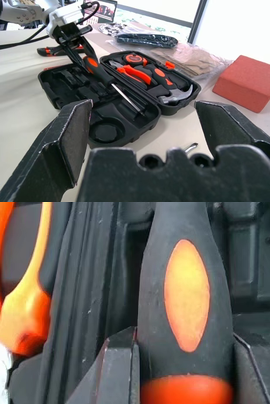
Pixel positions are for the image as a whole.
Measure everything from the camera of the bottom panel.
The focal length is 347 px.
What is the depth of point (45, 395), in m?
0.12
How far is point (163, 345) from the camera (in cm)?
8.1
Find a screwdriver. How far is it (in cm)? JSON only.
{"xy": [183, 309], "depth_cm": 8.4}
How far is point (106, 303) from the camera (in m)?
0.13
